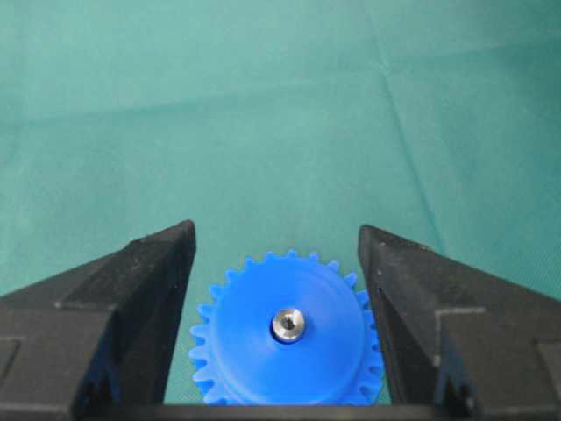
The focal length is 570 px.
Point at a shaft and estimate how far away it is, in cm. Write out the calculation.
Location: (287, 323)
Endpoints: (270, 326), (305, 326)
Size in pixels = 305 - 270 = 35 px
Physical size ≈ 1.3 cm
Depth = focal length * physical size / size in pixels = 570 * 1.3 / 35 = 21.2 cm
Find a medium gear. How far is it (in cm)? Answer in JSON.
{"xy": [289, 346], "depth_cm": 21.0}
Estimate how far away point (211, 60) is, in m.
0.34
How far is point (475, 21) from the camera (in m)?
0.35
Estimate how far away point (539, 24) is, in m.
0.34
